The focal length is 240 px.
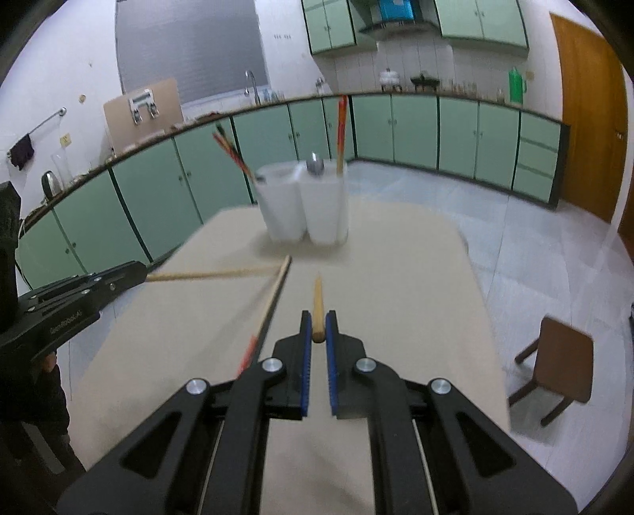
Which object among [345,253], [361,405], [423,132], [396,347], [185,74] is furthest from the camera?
[423,132]

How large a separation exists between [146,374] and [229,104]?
89.62 inches

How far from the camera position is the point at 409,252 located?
36.7 centimetres

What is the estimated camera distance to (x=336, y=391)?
7.3 cm

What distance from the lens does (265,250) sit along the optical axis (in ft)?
1.404

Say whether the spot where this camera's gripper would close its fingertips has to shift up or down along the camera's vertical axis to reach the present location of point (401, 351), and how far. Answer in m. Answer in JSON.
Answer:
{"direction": "down", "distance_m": 0.063}

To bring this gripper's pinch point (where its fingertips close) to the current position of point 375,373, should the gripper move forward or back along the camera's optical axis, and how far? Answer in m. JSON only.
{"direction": "back", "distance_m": 0.054}

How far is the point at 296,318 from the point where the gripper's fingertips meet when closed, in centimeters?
17.5

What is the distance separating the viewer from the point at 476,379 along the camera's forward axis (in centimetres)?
19.0

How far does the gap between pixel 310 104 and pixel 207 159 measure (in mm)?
1026

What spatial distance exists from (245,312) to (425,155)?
7.355ft

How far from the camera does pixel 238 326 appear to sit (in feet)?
0.978

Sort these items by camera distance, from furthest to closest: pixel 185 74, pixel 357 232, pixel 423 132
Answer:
pixel 423 132 → pixel 185 74 → pixel 357 232

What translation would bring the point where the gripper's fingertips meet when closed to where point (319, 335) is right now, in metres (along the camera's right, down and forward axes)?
(0.000, 0.001, -0.013)

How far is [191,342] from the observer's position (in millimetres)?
281

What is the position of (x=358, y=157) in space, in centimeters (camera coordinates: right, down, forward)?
(44.8, -113.3, 250.3)

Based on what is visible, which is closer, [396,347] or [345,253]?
[396,347]

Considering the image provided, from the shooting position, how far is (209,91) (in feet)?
5.240

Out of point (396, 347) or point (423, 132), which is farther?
point (423, 132)

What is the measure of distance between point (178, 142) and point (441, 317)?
5.225ft

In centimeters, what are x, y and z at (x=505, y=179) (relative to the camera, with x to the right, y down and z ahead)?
(157.4, -67.1, 151.4)

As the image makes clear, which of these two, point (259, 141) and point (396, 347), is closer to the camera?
point (396, 347)

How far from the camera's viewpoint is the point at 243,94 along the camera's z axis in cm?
183.4

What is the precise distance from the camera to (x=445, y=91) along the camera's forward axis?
1.536 metres

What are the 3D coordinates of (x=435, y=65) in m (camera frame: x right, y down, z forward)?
(1.208, -1.985, 1.672)

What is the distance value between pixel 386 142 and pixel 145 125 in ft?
6.987

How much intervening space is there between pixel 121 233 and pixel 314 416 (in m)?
1.536
